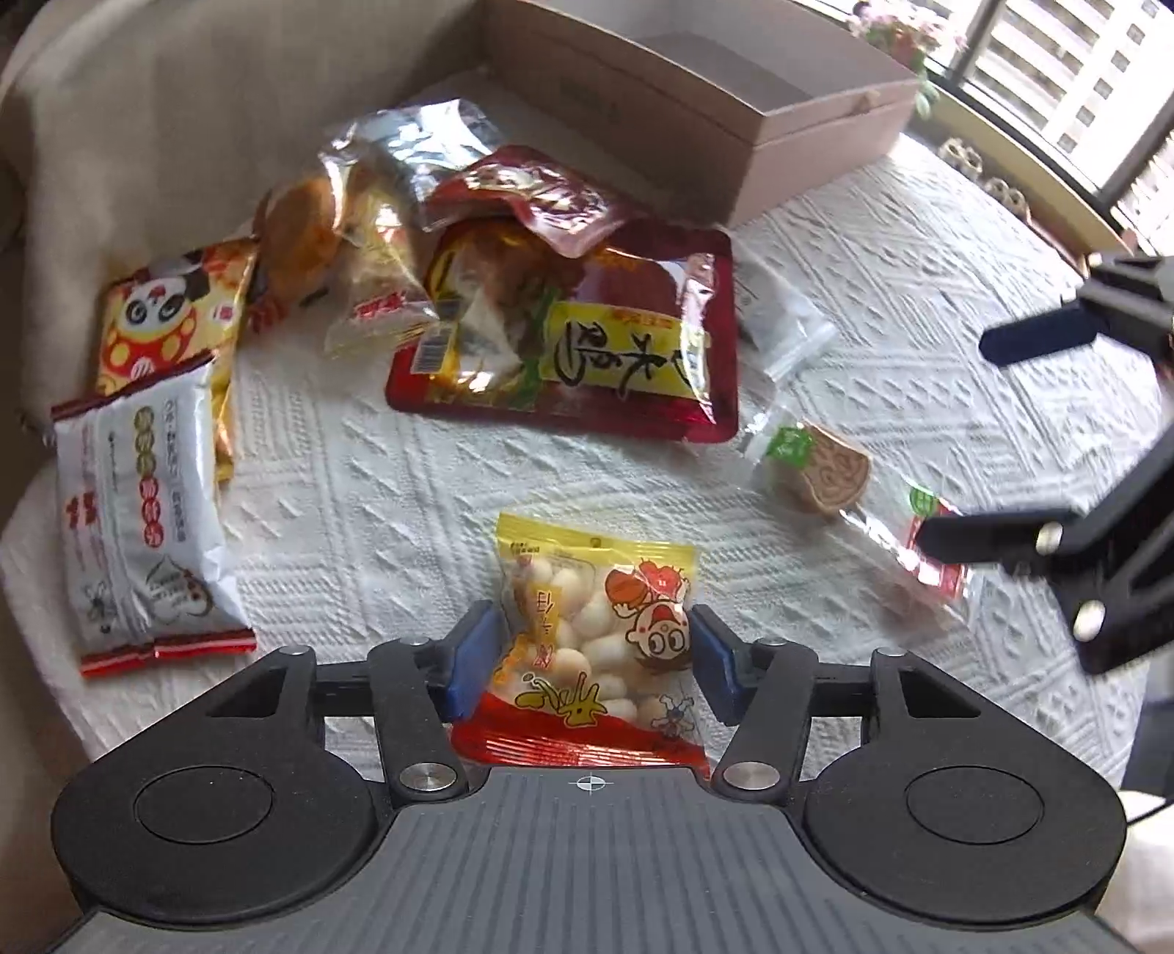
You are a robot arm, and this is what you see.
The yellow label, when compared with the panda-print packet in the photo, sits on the right.
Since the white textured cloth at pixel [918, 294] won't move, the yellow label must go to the right in the image to meet it.
